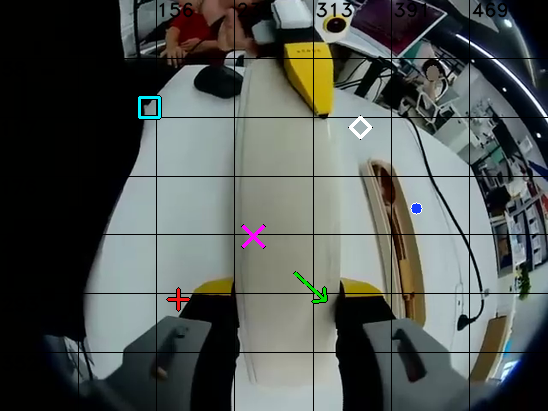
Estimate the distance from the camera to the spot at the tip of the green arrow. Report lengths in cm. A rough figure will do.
about 8 cm
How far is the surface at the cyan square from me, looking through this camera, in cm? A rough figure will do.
about 20 cm
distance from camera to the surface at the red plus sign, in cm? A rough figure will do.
about 12 cm
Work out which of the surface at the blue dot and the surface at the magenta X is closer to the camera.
the surface at the magenta X
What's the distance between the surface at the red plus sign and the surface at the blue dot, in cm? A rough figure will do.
about 34 cm
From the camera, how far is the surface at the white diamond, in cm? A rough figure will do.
about 29 cm
